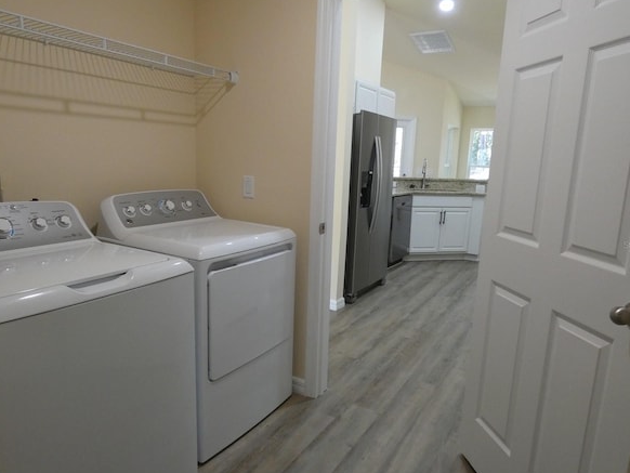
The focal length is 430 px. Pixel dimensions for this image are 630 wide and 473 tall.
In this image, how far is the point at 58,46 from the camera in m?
1.79

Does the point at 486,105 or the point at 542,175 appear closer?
the point at 542,175

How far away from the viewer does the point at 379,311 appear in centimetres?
361

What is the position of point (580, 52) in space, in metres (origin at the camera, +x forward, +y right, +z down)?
(1.22, 0.76, -0.52)

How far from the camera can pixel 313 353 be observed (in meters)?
2.24

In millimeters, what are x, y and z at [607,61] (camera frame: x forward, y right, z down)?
(1133, 777, -465)

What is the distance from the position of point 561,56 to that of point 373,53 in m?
3.06

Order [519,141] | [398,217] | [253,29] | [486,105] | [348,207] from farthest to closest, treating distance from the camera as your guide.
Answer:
[486,105]
[398,217]
[348,207]
[253,29]
[519,141]

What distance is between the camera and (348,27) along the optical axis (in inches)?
123

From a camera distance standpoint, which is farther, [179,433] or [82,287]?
[179,433]

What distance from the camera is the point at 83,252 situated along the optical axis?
61.9 inches

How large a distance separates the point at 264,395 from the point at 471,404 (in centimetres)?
94

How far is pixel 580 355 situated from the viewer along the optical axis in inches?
48.0

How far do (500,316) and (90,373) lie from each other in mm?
1376

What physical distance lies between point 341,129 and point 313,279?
1.55m

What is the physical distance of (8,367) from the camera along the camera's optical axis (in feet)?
3.34

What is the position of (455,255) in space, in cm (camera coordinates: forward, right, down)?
(570, 188, 26)

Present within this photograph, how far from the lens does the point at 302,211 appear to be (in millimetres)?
2156

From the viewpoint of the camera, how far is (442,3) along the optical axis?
13.9 ft

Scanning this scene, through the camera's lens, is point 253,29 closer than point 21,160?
No

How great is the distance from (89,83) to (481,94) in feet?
27.7

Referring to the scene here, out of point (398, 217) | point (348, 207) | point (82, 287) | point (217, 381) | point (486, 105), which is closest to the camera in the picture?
point (82, 287)

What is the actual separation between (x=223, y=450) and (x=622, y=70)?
6.40 ft
